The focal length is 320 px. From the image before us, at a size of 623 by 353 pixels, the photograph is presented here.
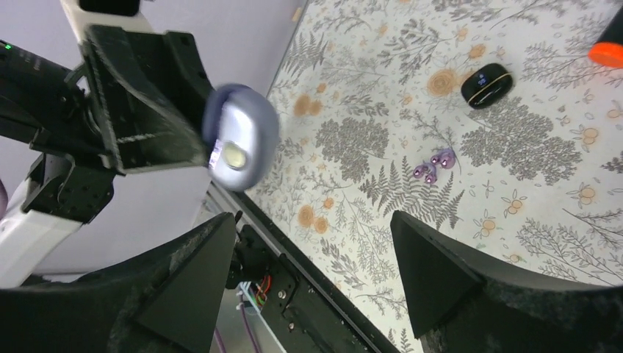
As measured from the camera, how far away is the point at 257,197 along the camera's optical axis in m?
0.678

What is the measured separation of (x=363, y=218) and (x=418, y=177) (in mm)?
107

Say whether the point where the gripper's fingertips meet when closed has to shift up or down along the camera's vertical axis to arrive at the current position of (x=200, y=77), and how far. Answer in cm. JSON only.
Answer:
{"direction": "up", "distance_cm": 9.7}

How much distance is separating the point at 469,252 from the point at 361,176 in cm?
40.6

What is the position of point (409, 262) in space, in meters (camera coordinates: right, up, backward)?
(0.037, -0.032, -0.123)

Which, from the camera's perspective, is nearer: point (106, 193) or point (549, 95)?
point (106, 193)

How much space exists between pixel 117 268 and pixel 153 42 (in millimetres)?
216

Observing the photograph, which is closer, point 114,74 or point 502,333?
point 502,333

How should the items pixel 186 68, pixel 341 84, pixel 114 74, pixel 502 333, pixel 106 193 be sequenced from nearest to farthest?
pixel 502 333 → pixel 114 74 → pixel 186 68 → pixel 106 193 → pixel 341 84

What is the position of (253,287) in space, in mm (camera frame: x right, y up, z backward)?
(-120, -211, -626)

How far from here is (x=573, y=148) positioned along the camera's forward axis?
0.320 metres

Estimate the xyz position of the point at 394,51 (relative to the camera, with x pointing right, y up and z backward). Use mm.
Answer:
(125, 202, -498)

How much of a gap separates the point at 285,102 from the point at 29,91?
18.25 inches

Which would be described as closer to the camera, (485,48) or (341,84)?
(485,48)

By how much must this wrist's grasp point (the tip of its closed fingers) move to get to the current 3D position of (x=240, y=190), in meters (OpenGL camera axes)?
(-0.044, 0.012, -0.044)

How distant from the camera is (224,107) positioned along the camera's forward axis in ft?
0.571

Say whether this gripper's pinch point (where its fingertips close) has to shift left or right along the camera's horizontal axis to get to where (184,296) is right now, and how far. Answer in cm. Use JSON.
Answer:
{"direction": "left", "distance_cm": 3.8}

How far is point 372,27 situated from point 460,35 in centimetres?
16.2

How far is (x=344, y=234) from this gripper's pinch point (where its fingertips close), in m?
0.361

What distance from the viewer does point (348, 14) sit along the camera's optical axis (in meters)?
0.584

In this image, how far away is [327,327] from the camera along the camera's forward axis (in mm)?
489

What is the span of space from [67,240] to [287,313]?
20.20 inches

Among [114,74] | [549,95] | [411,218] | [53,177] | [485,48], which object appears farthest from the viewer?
[485,48]

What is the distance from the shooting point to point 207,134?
7.38 inches

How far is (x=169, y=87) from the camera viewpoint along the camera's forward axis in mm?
248

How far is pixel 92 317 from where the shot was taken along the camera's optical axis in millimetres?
56

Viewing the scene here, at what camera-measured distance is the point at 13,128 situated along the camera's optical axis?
257 mm
